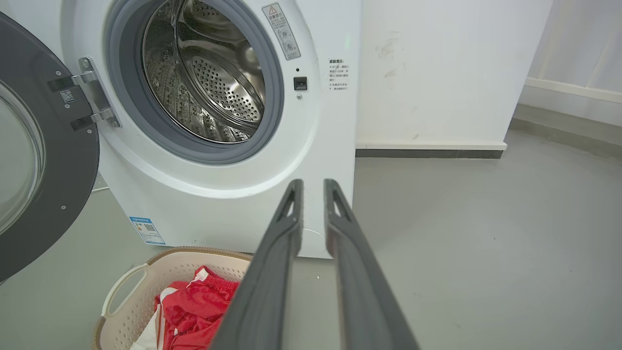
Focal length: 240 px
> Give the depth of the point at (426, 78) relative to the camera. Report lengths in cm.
Maybe 91.4 centimetres.
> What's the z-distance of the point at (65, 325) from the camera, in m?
That's 0.557 metres.
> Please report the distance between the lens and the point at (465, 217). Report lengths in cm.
I'd estimate 77.9 centimetres.
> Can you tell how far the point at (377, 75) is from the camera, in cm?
The depth is 93.1 centimetres.
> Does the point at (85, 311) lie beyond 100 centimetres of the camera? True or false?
false
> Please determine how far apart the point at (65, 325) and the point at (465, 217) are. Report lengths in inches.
approx 45.7 inches
